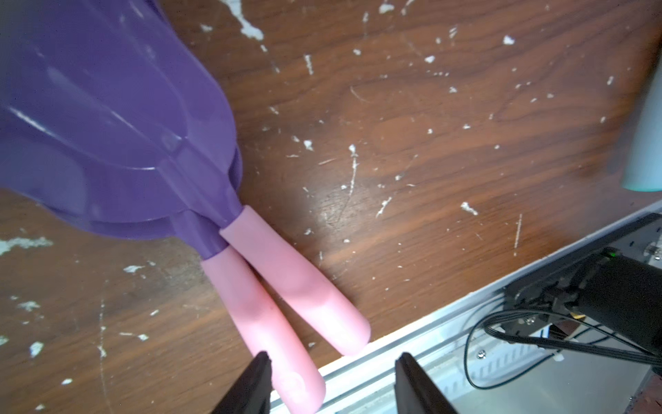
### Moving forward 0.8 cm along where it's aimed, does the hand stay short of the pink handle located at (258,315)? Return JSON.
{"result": true}

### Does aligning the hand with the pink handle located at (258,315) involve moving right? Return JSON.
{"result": false}

